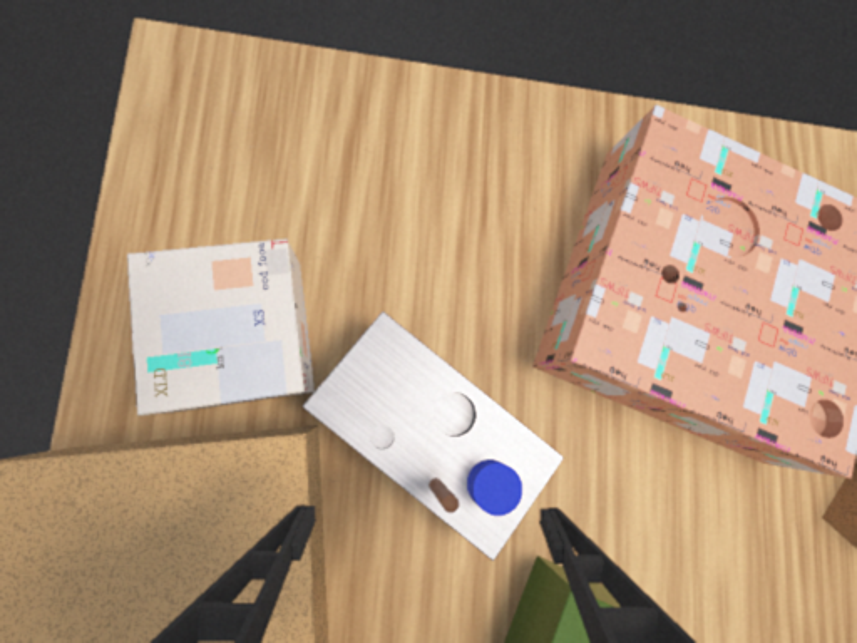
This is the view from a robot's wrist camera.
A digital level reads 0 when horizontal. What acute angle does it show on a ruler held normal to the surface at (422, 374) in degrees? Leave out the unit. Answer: 90
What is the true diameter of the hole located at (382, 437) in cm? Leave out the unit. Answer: 1.1
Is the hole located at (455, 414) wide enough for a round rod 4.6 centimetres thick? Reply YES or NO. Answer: NO
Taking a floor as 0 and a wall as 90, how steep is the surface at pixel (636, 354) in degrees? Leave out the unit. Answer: 0
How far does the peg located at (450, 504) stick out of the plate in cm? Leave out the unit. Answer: 3.9
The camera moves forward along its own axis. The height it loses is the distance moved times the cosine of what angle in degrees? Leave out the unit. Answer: 12
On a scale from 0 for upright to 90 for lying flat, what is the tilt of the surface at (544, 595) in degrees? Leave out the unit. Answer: 0
